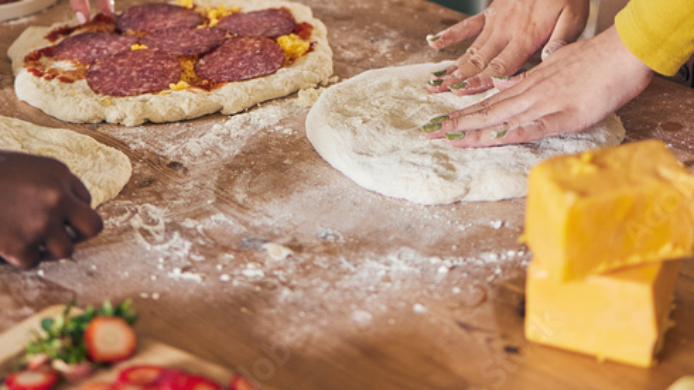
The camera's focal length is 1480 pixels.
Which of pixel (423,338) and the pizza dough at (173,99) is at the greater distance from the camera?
Farther: the pizza dough at (173,99)
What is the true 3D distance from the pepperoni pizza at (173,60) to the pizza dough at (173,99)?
0.077 m
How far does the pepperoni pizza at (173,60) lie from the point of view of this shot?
The depth is 1.338 m.
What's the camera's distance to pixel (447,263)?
I'd say 1.062 m.
